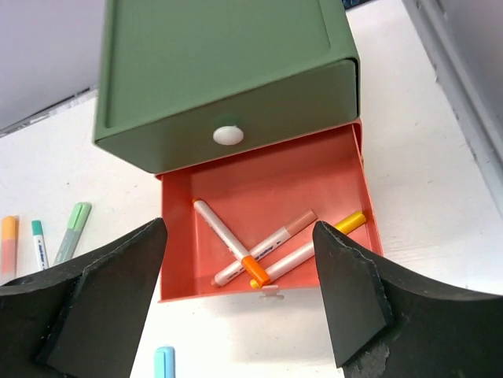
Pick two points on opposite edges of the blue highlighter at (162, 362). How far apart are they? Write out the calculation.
Actual size ≈ 2.3 cm
Edge pixels: (154, 362), (174, 362)
Apparent size = 174 − 154 = 20 px
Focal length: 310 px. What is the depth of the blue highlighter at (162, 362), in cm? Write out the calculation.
Distance from the camera = focal length × actual size ÷ apparent size = 310 × 2.3 ÷ 20 = 35.6 cm
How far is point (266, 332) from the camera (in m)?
0.350
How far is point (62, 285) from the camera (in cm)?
7.1
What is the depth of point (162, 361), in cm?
36.6
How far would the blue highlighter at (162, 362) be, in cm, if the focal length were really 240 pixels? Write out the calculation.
Distance from the camera = focal length × actual size ÷ apparent size = 240 × 2.3 ÷ 20 = 27.6 cm
